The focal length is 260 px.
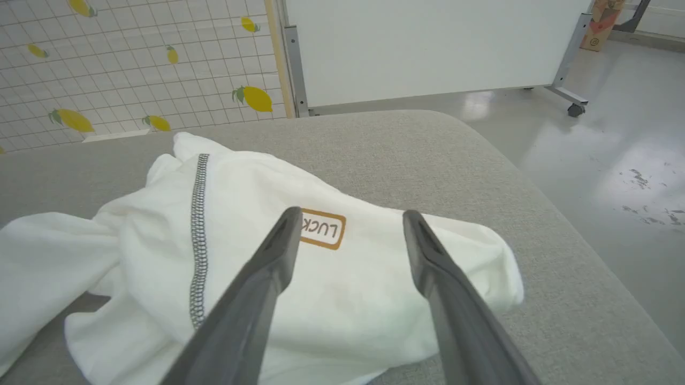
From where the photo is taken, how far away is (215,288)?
5.65 inches

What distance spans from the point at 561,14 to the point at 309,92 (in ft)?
3.300

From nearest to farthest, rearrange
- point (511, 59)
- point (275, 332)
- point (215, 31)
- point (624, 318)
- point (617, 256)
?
point (275, 332), point (624, 318), point (617, 256), point (215, 31), point (511, 59)

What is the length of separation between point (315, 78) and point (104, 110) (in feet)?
2.321

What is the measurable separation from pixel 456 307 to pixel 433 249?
2.1 centimetres

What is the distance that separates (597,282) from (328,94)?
1.008 m

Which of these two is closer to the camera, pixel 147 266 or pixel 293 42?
pixel 147 266

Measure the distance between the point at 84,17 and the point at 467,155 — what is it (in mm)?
981

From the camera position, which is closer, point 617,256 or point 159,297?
point 159,297

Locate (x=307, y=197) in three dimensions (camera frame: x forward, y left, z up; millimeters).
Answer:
(170, 22, -3)

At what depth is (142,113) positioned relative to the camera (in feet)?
2.743

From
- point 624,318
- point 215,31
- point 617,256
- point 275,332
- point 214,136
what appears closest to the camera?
point 275,332

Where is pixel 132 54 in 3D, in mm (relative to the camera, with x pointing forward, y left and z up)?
(721, 594, 393)

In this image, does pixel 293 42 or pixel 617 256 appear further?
pixel 293 42

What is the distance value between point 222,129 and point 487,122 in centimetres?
106.8

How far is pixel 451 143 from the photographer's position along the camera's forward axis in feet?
1.109

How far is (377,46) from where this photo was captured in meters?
0.960

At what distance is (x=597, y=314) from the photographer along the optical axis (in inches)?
6.96

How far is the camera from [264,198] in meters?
0.179

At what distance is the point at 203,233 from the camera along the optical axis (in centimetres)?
16.0

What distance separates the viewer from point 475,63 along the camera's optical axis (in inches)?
41.23

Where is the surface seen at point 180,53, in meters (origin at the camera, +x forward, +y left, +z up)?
(0.737, 0.462, 0.398)

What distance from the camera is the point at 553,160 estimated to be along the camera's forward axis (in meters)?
0.879
